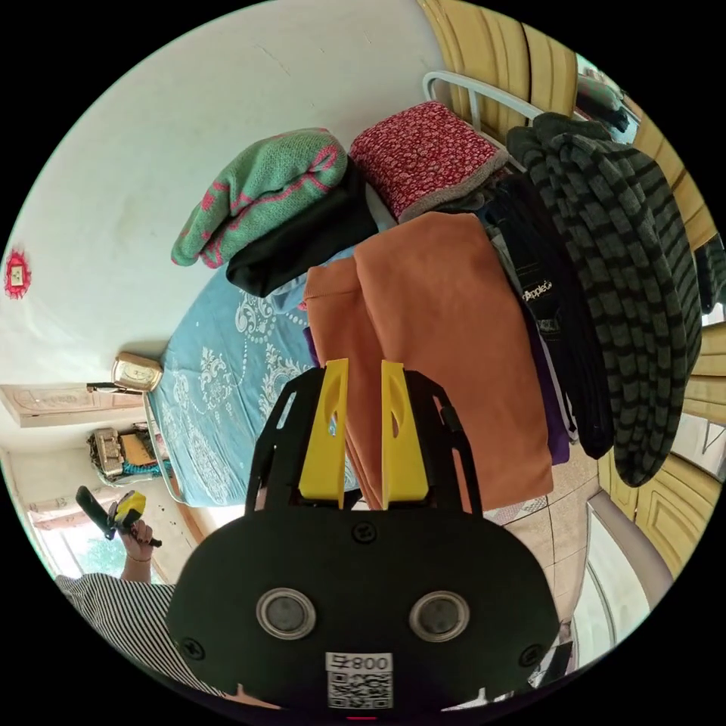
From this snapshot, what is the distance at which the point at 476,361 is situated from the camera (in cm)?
27.1

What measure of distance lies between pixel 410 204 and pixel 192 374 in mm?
1319

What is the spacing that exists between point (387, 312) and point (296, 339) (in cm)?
49.0

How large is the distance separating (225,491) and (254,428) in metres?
0.55

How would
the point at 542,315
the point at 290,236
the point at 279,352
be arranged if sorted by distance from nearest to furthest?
the point at 542,315 < the point at 290,236 < the point at 279,352

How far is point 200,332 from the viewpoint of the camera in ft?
3.14

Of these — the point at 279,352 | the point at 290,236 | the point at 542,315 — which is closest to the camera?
the point at 542,315

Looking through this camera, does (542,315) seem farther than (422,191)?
No

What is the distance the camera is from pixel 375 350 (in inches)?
12.22

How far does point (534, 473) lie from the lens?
23.4 cm

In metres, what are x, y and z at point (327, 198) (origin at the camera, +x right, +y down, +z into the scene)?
(-0.057, -0.281, 0.284)

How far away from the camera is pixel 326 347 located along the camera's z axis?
0.30m

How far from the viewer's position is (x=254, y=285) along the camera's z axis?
38.6 centimetres

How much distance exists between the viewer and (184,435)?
1086 millimetres

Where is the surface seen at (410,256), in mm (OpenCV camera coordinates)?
(68, -158, 274)

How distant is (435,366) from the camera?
0.950 feet

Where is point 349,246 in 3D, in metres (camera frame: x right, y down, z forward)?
(-0.025, -0.238, 0.375)

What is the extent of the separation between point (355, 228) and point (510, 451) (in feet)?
1.47

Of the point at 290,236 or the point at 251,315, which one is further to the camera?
the point at 251,315

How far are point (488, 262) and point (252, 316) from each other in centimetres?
83.8

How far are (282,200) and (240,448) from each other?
0.96 m

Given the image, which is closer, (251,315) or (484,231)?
(484,231)

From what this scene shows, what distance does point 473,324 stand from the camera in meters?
0.27
